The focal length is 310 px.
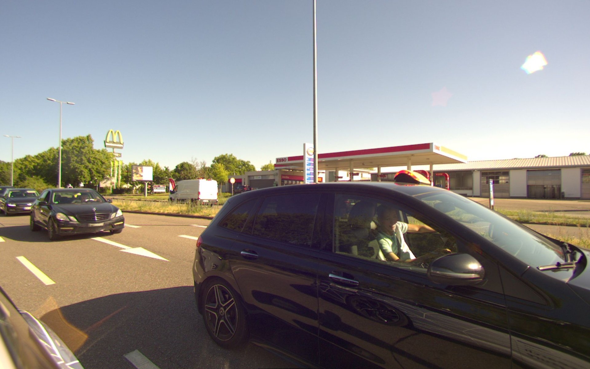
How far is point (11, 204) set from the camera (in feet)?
53.4

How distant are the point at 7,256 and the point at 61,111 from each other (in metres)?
31.7

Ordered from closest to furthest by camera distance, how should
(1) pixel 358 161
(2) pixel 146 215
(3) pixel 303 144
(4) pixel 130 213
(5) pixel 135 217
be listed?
(5) pixel 135 217, (2) pixel 146 215, (4) pixel 130 213, (3) pixel 303 144, (1) pixel 358 161

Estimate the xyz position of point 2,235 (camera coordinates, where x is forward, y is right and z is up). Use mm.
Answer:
(9829, -9227, -1627)

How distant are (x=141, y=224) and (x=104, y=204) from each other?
274cm

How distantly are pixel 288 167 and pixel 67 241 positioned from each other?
153 ft

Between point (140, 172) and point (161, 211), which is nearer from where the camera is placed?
point (161, 211)

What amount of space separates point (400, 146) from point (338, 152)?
26.5ft

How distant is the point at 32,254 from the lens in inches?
273

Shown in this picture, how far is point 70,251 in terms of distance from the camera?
7.21 metres

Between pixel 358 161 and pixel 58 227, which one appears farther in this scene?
pixel 358 161

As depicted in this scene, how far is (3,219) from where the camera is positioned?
15259mm

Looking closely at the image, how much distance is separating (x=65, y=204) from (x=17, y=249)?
2373mm

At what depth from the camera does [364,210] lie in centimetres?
309

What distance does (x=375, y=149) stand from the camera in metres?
36.5

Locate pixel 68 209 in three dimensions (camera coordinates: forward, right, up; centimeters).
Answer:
(917, -663, -74)

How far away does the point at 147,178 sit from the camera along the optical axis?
56513 mm

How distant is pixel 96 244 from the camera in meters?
8.06

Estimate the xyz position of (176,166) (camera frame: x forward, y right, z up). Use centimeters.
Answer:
(7356, -2735, 387)

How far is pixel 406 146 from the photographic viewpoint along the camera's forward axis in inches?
1343

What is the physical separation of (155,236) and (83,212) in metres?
2.14

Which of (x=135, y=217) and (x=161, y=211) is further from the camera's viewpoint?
(x=161, y=211)

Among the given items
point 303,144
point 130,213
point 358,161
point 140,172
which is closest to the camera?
point 130,213
